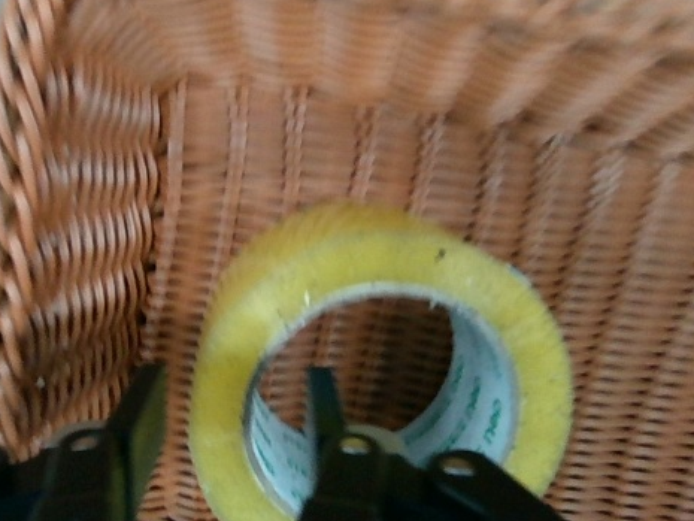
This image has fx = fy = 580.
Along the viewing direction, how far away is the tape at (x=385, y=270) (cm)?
About 16 cm.

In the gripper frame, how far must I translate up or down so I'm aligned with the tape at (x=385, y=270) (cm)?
4 cm up.

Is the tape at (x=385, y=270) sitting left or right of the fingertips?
Right.

